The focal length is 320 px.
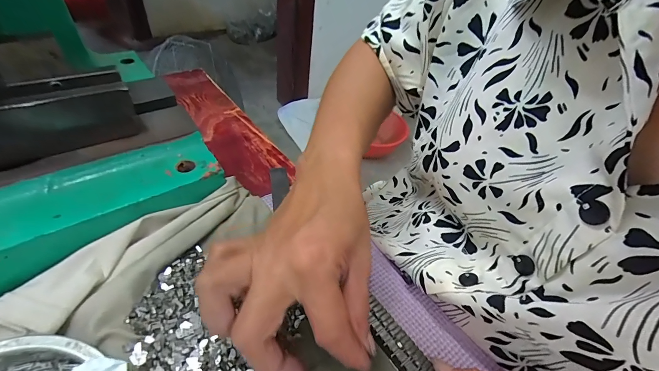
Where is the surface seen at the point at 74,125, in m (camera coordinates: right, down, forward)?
(-0.182, -0.043, 0.226)

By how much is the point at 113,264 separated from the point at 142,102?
151mm

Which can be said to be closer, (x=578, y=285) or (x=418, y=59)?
(x=578, y=285)

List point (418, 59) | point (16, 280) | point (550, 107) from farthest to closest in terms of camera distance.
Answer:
1. point (418, 59)
2. point (16, 280)
3. point (550, 107)

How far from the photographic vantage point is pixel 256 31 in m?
2.270

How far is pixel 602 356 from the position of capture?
0.152 metres

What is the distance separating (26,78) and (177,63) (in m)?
0.883

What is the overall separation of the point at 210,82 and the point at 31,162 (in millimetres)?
281

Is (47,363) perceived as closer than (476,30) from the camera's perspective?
Yes

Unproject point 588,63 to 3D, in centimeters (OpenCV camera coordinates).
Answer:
(13.5, -6.3, 16.5)

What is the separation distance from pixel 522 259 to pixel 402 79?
0.189m

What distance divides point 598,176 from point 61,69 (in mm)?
346

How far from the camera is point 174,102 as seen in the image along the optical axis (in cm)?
30.2

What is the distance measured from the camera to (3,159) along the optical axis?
0.708 feet

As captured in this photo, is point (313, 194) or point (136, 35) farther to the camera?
point (136, 35)

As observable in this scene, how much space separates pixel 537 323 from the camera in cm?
16.8

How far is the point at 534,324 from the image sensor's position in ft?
0.555

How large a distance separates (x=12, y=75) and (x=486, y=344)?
37.6cm

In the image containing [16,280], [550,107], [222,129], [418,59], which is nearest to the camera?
[550,107]

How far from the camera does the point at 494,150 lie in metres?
0.203

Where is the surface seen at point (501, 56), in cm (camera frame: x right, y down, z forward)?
(11.2, -8.4, 20.6)

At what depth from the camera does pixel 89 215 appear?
0.216 meters

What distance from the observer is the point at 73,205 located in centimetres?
21.9
